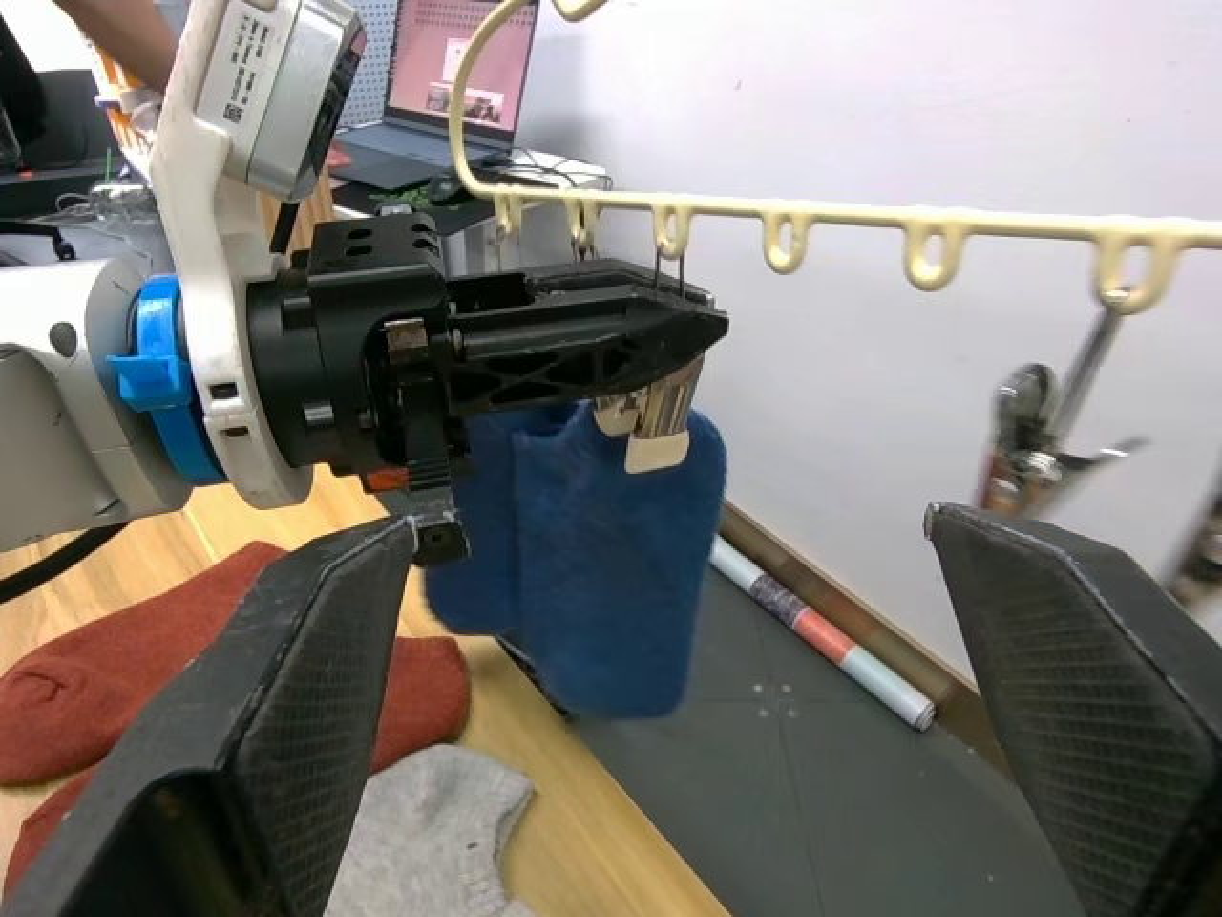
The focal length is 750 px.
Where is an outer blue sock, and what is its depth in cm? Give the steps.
Location: (613, 543)
Endpoints: (520, 560), (705, 560)
Apparent span = 705 - 520 = 185 px
True span ~ 7.1 cm
Depth = focal length * true span / apparent span = 750 * 7.1 / 185 = 28.8 cm
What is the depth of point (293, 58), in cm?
14.4
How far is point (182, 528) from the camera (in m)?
0.451
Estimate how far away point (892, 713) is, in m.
1.152
